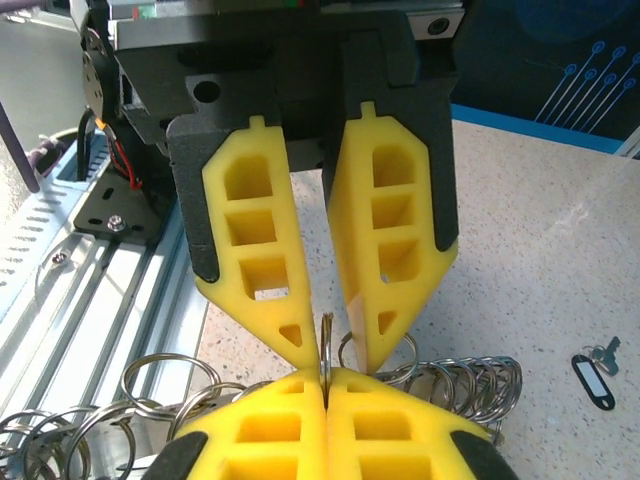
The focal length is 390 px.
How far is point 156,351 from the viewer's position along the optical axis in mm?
282

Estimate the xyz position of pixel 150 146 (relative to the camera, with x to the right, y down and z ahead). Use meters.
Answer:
(-0.149, -0.085, 0.338)

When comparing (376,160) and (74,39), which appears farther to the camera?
(74,39)

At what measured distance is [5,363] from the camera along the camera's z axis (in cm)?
25.1

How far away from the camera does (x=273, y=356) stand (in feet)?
0.97

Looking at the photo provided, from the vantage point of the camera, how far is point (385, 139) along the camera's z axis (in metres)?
0.10

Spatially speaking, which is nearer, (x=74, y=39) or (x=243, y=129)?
(x=243, y=129)

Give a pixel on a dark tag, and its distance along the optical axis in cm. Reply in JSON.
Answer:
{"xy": [597, 376], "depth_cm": 34.4}

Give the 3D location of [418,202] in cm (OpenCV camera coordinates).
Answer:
(2.4, -1.0, 9.6)

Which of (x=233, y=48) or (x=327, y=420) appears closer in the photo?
(x=327, y=420)

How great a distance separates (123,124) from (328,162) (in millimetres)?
251

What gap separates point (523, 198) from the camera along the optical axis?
510 millimetres

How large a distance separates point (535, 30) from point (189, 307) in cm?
62.9

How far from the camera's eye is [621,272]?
17.83 inches

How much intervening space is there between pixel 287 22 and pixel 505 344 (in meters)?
0.34

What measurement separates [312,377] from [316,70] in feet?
0.25

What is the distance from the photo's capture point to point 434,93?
97mm

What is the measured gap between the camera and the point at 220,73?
9.4 centimetres
